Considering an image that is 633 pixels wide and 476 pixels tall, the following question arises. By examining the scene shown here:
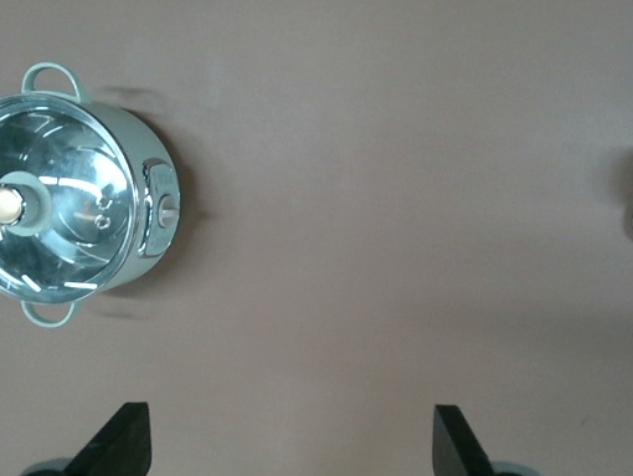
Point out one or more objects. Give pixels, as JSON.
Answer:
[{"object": "glass lid", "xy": [51, 201]}]

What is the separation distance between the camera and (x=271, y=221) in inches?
26.03

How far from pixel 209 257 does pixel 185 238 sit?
0.043m

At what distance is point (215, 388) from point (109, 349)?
170 mm

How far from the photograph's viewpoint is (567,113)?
1.959 feet

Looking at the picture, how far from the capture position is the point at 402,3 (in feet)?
1.981

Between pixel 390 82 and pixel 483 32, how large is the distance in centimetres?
12.7

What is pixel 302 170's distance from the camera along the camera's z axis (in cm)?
64.7

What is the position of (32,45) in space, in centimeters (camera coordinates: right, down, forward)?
(-39.1, -26.5, 66.8)

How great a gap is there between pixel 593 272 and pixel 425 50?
1.182 ft

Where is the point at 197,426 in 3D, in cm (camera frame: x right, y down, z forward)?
(-17.8, 28.4, 71.7)

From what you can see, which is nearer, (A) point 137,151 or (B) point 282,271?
(A) point 137,151

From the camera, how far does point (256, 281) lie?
67.5cm

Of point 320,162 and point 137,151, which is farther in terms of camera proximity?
point 320,162

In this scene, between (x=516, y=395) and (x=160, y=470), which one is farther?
(x=160, y=470)

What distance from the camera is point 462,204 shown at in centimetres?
62.8

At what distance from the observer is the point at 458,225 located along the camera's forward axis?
632 mm

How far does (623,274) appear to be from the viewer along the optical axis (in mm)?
614
